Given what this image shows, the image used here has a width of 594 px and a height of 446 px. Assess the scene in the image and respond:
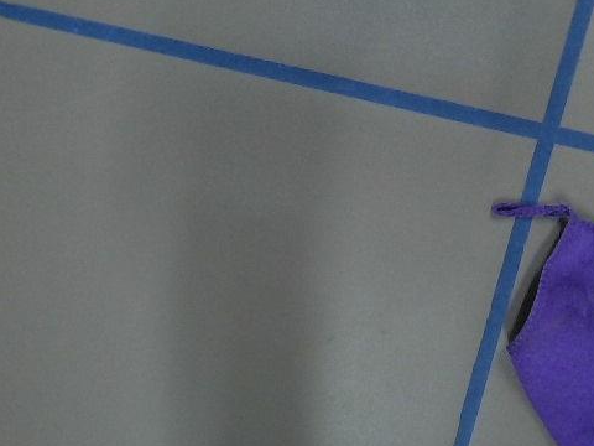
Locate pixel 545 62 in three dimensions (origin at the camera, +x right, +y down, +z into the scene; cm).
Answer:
(14.2, -9.1, 32.6)

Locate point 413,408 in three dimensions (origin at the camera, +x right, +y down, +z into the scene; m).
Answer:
(0.072, 0.114, 0.345)

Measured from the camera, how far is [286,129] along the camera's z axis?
34.5 centimetres

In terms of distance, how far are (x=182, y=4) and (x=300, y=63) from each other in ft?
0.258

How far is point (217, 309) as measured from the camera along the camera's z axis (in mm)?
355

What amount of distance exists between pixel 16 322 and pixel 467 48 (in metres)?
0.325

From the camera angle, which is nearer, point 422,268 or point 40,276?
point 422,268

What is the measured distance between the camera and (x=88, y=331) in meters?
0.365

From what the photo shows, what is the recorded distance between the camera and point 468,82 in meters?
0.332

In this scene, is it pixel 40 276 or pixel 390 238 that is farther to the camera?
pixel 40 276

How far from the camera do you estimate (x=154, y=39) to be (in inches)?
13.81

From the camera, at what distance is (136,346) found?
0.362m

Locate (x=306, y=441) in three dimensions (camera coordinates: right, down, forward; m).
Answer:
(0.006, 0.137, 0.353)

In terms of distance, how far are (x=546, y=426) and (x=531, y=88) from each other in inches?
7.82

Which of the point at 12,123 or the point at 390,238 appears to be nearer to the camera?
the point at 390,238

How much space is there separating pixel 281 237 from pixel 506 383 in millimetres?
163

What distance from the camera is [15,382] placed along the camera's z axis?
1.222 feet

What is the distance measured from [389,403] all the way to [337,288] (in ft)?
0.257

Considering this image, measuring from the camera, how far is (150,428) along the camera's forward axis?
36.4 cm

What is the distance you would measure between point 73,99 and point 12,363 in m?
0.173

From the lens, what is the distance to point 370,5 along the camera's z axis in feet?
1.102
